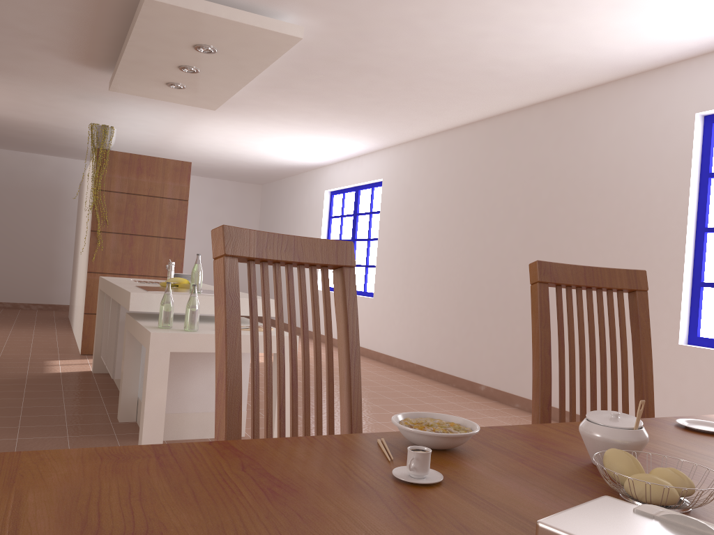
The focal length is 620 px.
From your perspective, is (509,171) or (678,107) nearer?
(678,107)

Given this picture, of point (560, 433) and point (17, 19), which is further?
point (17, 19)

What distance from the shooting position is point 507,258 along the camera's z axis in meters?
5.27

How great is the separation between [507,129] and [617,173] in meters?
1.32

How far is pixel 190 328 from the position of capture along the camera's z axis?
119 inches

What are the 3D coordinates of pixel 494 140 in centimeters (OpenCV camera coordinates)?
(124, -114, 555)

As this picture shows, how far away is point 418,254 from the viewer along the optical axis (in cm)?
654

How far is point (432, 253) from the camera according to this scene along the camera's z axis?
6306 millimetres

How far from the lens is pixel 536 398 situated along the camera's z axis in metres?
1.48

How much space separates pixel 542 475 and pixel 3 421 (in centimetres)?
352

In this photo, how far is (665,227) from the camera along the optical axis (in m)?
3.95

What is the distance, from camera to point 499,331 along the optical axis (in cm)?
530

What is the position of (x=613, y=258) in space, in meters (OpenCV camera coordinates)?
(1.78, -0.06, 4.29)

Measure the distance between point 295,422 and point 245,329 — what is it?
84.7 inches

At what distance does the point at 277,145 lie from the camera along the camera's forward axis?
7708 mm

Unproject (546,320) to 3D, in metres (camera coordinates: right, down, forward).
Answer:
(0.46, 0.13, 1.51)

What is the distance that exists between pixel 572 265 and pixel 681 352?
106 inches

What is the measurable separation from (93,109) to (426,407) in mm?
4622

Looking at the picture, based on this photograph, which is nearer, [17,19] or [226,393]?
[226,393]

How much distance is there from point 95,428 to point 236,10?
2.50 meters

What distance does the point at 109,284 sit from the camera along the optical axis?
438 cm

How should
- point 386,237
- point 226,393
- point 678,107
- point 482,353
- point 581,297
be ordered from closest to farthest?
point 226,393 → point 581,297 → point 678,107 → point 482,353 → point 386,237

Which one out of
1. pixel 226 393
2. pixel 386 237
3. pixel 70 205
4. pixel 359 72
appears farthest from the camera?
pixel 70 205
